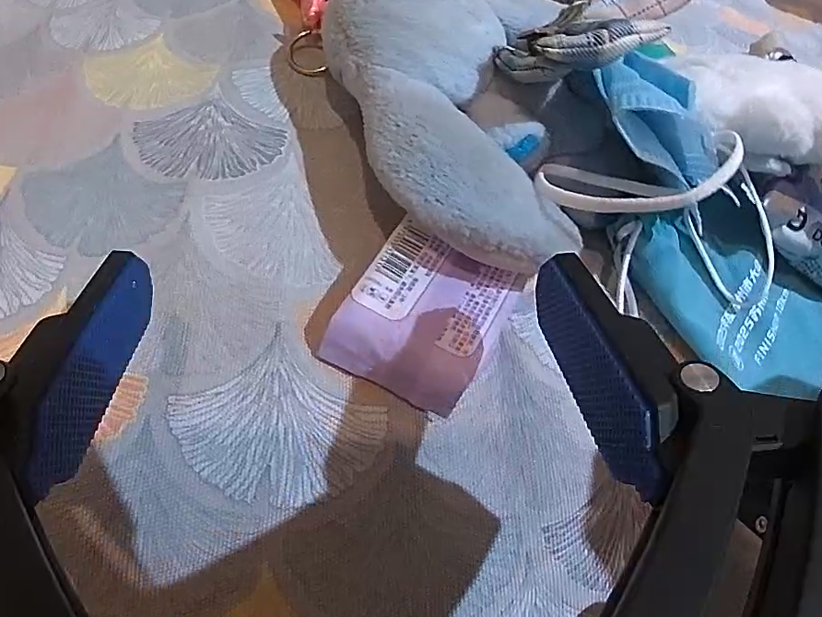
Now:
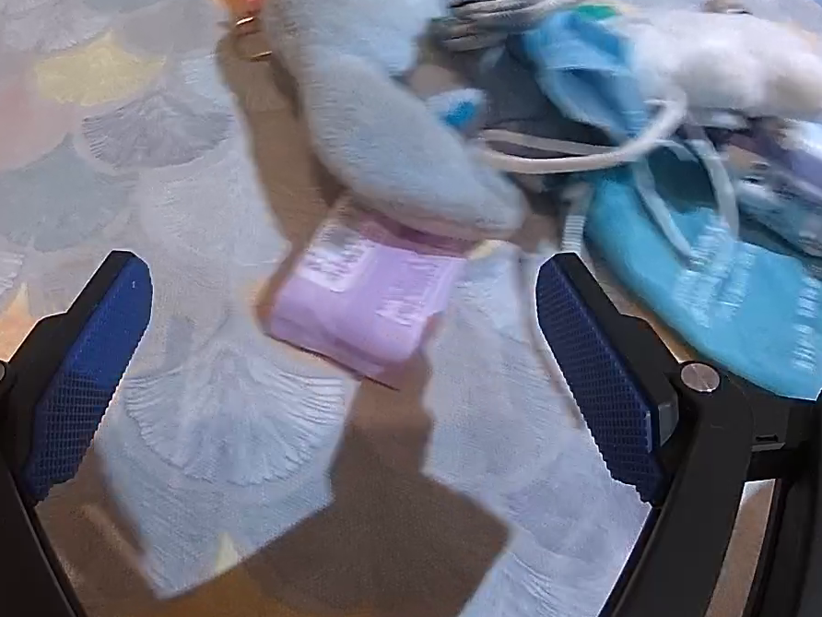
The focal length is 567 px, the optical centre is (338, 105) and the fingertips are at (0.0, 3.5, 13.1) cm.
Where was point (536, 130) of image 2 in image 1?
[589, 166]
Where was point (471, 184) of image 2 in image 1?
[534, 219]
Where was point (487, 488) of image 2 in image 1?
[525, 521]
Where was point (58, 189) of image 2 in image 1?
[104, 193]
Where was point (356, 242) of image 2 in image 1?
[412, 269]
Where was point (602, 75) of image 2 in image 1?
[663, 116]
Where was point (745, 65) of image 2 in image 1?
[797, 113]
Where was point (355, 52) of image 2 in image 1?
[420, 77]
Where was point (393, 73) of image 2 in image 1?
[456, 101]
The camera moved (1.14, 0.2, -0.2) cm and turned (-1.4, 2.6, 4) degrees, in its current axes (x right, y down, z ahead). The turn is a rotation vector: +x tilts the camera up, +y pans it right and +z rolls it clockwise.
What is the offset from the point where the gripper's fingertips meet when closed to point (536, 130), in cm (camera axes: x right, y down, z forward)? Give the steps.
Match in image 1: (589, 166)
Lens distortion: too large to triangulate
Depth by eye ≈ 16.2 cm
Right of the camera ≈ 5.9 cm
Down from the camera ≈ 0.7 cm
Offset = (right, down, depth) - fingertips = (5.9, 0.7, 16.2) - (0.0, 3.5, 13.1) = (5.9, -2.8, 3.1) cm
If I closed now, would that point be between the fingertips? no
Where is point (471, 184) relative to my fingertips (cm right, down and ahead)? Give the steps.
Match in image 1: (534, 219)
Lens distortion: too large to triangulate
Depth by eye ≈ 14.1 cm
Right of the camera = (x - centre x) * depth / focal length = (471 - 338) * 14.1 / 567 = 3.3 cm
Down from the camera = (y - centre y) * depth / focal length = (184 - 105) * 14.1 / 567 = 2.0 cm
Offset = (right, down, depth) - fingertips = (3.3, 2.0, 14.1) - (0.0, 3.5, 13.1) = (3.3, -1.5, 1.0) cm
If I closed now, would that point be between the fingertips? maybe
